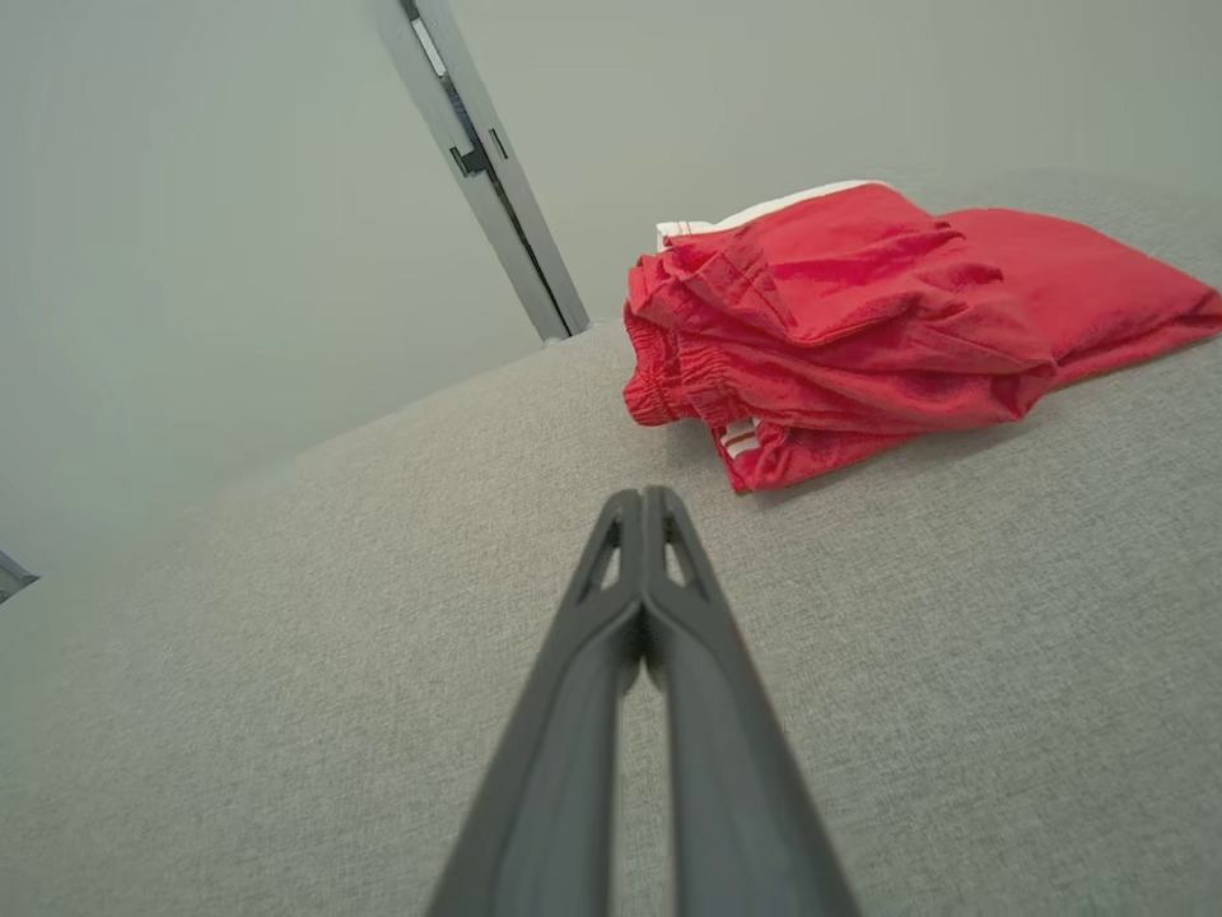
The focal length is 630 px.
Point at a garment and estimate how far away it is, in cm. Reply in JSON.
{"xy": [856, 322], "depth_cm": 23.3}
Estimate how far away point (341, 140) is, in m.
0.74
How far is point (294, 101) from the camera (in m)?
0.71
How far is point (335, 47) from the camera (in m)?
0.69
